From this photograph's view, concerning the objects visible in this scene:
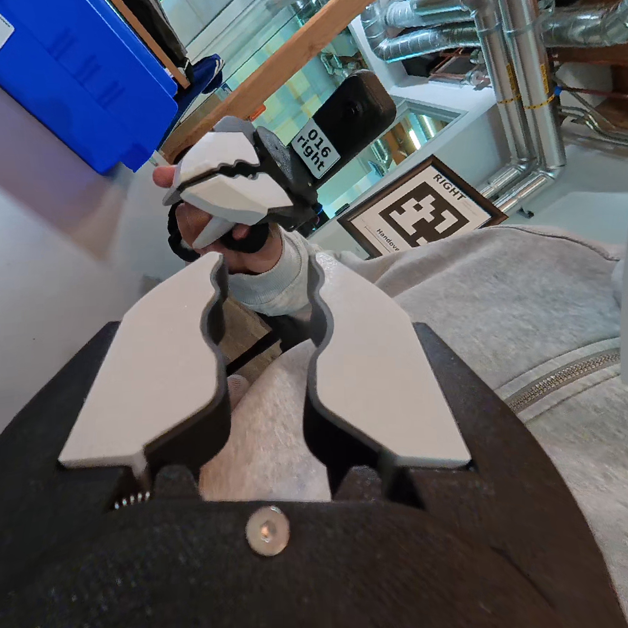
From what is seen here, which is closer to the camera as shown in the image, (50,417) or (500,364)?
(50,417)

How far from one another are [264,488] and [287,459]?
31mm

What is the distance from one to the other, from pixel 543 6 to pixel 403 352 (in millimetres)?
3055

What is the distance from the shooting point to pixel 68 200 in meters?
0.248

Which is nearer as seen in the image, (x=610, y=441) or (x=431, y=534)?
(x=431, y=534)

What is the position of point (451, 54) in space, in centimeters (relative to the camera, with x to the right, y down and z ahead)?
(129.9, -251.8, 348.4)

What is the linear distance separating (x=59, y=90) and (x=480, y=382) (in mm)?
372

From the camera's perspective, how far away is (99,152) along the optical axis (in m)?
0.308

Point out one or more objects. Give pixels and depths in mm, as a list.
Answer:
- blue bin [36, 2]: 231 mm

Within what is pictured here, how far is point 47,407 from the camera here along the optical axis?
0.222ft

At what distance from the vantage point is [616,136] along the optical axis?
9.020ft

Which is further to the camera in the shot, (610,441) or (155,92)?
(155,92)

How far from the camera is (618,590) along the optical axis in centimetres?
18.4

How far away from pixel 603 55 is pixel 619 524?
10.774 feet

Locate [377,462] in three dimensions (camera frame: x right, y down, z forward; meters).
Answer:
(0.010, 0.026, 0.068)

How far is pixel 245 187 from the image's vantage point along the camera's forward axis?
0.665 ft

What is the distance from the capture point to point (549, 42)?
2.370 meters

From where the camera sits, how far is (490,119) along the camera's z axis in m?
3.055
